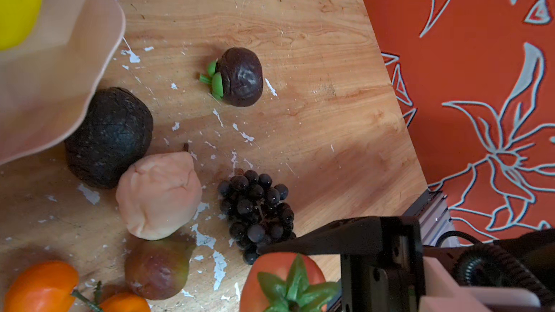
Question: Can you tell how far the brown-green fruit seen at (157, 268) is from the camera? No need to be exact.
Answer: About 19cm from the camera.

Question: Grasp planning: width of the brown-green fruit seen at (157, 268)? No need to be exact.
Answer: I'd say 5cm.

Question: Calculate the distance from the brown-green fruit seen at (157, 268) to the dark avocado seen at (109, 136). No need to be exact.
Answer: It comes to 10cm.

